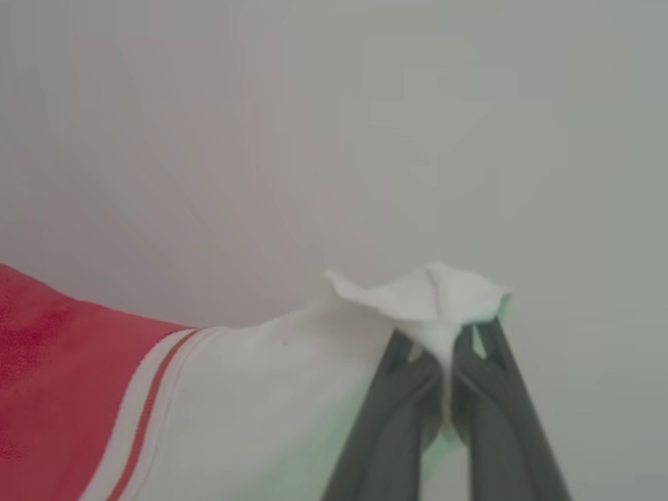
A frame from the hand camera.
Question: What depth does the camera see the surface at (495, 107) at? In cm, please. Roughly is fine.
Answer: The distance between the lens and the surface at (495, 107) is 32 cm.

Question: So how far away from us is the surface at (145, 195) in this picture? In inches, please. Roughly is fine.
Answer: In this image, the depth of the surface at (145, 195) is roughly 17 in.

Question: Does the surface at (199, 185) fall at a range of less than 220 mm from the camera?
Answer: No.

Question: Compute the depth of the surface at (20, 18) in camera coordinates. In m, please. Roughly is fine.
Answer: In this image, the depth of the surface at (20, 18) is roughly 0.39 m.

